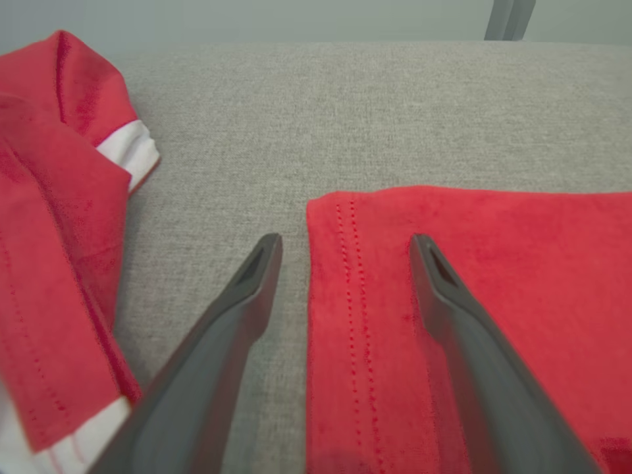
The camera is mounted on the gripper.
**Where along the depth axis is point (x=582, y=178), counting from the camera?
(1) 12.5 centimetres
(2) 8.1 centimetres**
1

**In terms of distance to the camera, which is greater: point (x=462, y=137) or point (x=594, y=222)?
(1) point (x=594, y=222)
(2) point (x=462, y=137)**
2

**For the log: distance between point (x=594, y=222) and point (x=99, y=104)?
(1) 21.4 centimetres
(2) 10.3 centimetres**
1

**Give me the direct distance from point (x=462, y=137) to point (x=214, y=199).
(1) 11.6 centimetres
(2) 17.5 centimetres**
1

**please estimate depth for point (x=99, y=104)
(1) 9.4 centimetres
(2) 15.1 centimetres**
2

